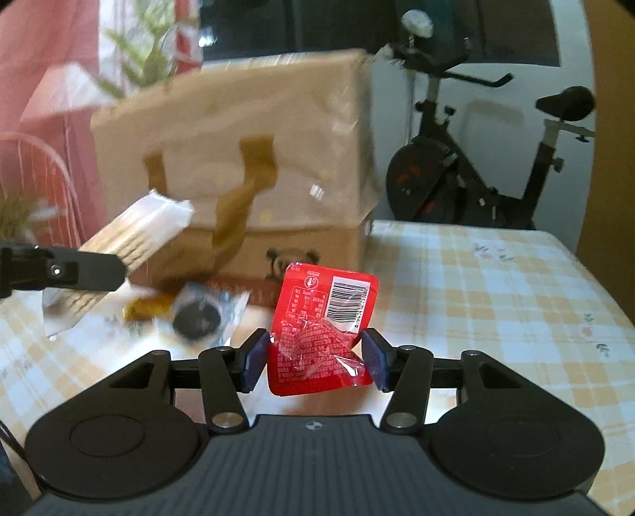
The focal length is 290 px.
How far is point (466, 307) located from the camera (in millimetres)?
256

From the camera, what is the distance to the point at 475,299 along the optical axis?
26.6 centimetres

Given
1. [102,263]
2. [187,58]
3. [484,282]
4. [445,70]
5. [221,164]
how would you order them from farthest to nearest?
[445,70] > [187,58] > [484,282] > [221,164] > [102,263]

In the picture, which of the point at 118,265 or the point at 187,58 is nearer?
the point at 118,265

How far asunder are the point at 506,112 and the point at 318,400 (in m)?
1.425

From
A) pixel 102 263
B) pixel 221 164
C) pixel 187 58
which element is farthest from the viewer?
pixel 187 58

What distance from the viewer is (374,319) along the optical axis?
258 millimetres

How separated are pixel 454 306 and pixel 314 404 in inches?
6.48

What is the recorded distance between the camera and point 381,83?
1.393 m

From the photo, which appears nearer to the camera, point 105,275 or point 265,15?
point 105,275

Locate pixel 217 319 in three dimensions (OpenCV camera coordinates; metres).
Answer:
(-0.084, 0.050, 0.247)

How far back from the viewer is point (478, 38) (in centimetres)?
105.0

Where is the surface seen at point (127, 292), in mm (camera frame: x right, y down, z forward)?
(-241, 40, 327)

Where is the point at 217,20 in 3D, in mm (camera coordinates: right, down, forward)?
(-477, -1190, 1039)

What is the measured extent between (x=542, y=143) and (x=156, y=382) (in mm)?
1131

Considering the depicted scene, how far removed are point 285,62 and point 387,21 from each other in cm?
186.3

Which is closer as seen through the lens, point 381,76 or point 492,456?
point 492,456

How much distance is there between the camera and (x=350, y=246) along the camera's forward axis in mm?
229

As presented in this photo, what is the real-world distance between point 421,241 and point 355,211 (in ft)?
0.720

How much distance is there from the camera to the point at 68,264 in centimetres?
15.8

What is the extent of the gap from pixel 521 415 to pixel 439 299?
239mm

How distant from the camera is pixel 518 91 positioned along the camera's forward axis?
908 mm

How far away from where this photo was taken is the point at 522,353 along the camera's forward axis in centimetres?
19.0
